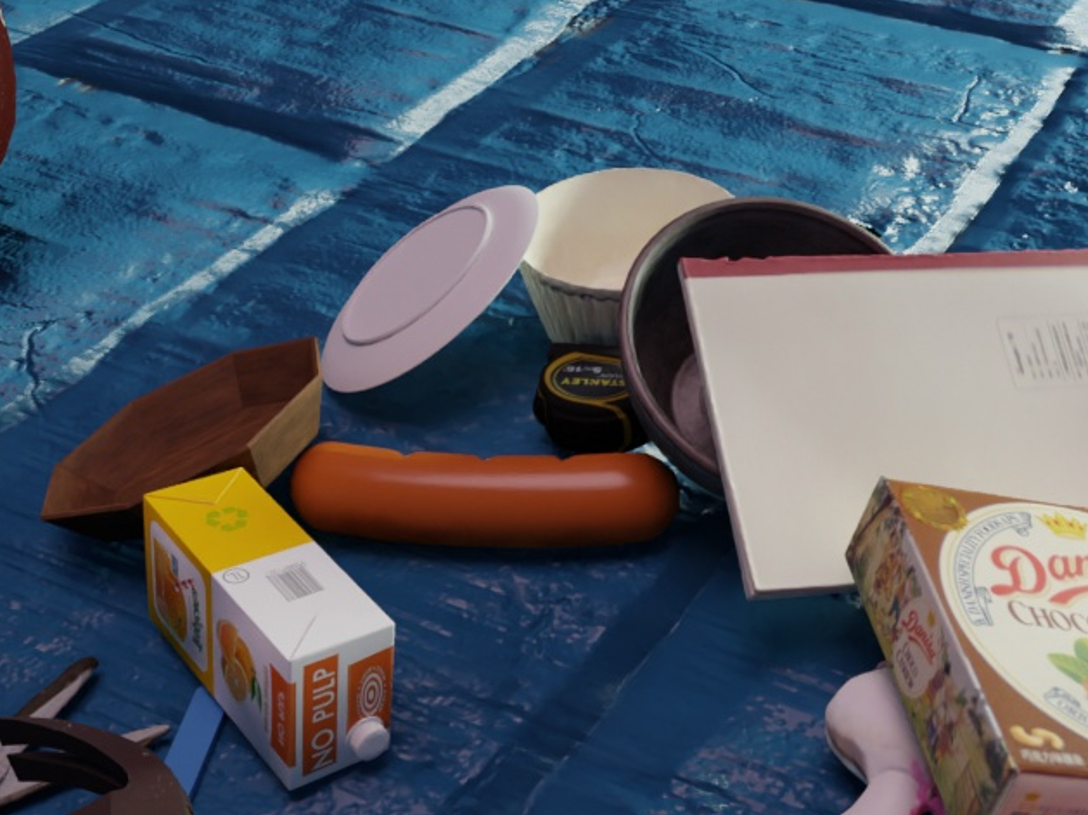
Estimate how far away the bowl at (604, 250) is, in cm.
78.3
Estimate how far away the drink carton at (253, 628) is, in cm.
58.8
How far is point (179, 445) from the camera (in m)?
0.665
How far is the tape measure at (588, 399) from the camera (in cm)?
72.6
